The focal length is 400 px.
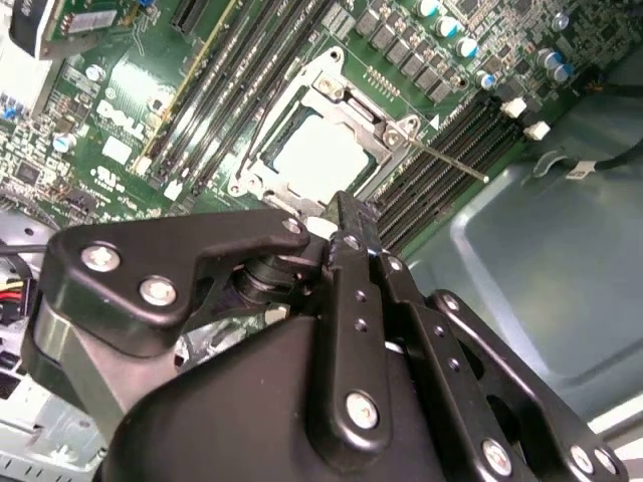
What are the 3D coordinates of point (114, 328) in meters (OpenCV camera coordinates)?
(-0.034, 0.015, 0.065)

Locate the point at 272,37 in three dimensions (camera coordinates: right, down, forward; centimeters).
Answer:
(-2.3, -10.0, 19.5)

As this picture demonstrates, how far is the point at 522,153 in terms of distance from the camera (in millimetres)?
230

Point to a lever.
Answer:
[469,170]

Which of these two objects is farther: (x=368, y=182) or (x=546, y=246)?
(x=368, y=182)

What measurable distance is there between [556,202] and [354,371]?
17.7 cm

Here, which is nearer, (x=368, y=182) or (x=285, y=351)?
(x=285, y=351)

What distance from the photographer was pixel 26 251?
0.792ft

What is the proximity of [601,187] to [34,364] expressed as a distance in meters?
0.22

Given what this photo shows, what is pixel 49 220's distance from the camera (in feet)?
0.82

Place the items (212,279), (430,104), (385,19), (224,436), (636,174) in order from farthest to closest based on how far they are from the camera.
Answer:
(430,104) → (385,19) → (636,174) → (212,279) → (224,436)

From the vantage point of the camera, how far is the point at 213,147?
0.22 metres

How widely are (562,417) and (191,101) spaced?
20.6 cm

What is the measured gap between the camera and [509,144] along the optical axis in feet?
0.74

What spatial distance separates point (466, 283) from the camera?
0.21m

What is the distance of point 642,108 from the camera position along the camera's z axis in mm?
180

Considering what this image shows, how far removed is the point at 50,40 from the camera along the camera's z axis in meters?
0.14

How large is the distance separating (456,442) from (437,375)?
0.01 meters
